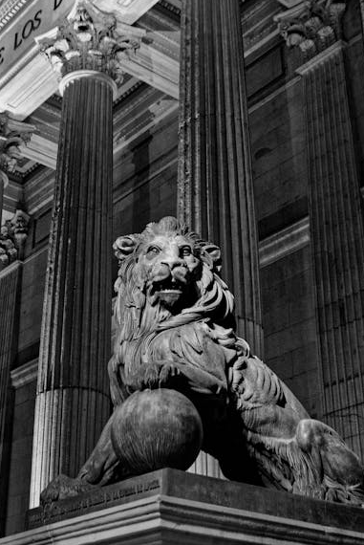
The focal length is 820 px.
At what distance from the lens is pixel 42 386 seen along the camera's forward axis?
45.2 ft

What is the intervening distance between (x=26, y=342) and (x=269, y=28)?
11.7 m

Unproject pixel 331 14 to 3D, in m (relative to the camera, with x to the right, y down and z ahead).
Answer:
(2.92, -5.01, 15.98)

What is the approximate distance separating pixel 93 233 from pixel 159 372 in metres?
10.7

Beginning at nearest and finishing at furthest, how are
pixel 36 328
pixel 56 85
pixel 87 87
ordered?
pixel 87 87
pixel 56 85
pixel 36 328

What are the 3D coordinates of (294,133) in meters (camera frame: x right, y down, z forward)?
(2.34, -2.89, 17.06)

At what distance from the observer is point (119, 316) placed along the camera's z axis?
5267 mm

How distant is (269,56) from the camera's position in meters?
18.6

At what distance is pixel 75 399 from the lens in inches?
529

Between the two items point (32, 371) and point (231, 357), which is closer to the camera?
point (231, 357)

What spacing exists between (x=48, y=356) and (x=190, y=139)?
14.9 ft

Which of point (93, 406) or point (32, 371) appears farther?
point (32, 371)

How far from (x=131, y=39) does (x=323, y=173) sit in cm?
539

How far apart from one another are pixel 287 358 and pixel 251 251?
14.6 feet

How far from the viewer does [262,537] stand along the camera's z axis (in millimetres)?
3960

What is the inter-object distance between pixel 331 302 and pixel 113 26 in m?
7.73

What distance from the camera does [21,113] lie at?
67.5ft

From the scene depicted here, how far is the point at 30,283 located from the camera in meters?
25.2

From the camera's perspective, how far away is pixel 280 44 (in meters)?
18.2

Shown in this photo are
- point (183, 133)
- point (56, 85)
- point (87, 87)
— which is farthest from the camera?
point (56, 85)

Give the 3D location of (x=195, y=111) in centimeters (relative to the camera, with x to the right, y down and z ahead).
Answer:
(20, -243, 1237)

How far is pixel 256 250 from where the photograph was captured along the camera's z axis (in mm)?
11328

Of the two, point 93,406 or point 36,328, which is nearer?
point 93,406
